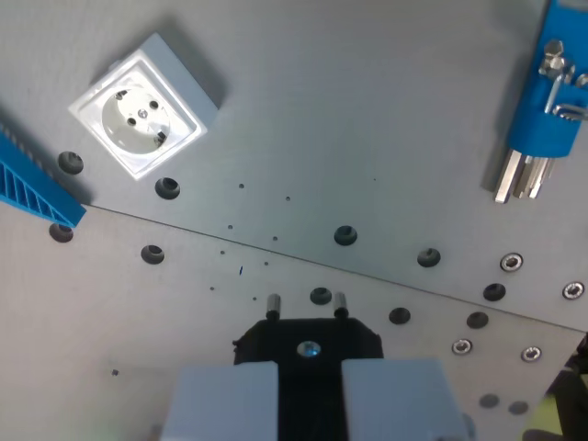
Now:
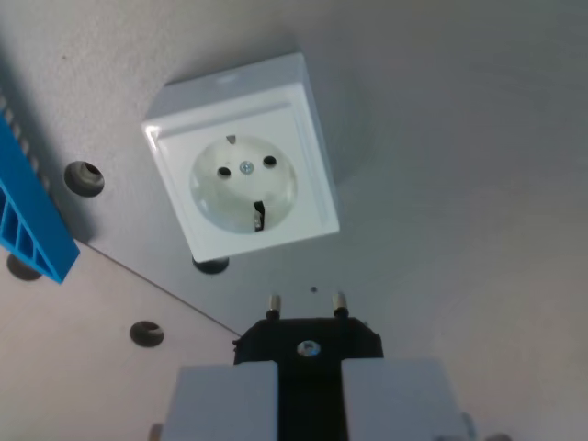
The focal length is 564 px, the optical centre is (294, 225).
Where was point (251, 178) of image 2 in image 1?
[148, 120]
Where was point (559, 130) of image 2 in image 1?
[341, 16]
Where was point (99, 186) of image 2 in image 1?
[82, 165]
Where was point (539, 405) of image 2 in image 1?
[443, 218]
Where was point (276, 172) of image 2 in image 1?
[160, 111]
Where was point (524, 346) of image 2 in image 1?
[405, 177]
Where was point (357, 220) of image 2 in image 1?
[245, 127]
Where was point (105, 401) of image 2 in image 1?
[148, 312]
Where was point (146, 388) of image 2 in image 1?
[170, 294]
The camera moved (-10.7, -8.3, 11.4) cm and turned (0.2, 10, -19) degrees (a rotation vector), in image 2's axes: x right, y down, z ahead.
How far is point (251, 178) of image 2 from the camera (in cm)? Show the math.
Same point in image 1: (148, 120)
Lens distortion: small
With the camera's turn undone = (148, 120) rotated by (-0.2, -10, 19) degrees = (85, 55)
Disparity in x = 85 - 251 = -166 px
Pixels from centre = 85 - 294 = -209 px
Depth = (focal length · move right - pixels from centre · move ahead) / disparity = (564 · (-10.7) - (-209) · 11.4) / (-166) = (-6034.8 - (-2382.6)) / (-166) = -3652.2 / (-166) = 22.0 cm
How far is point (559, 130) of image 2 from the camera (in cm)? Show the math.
Same point in image 1: (341, 16)
Lens distortion: small
With the camera's turn undone = (341, 16) rotated by (-0.2, -10, 19) degrees = (309, 31)
Disparity in x = 309 - 559 = -250 px
Pixels from centre = 309 - 294 = 15 px
Depth = (focal length · move right - pixels from centre · move ahead) / disparity = (564 · (-10.7) - 15 · 11.4) / (-250) = (-6034.8 - 171) / (-250) = -6205.8 / (-250) = 24.8 cm
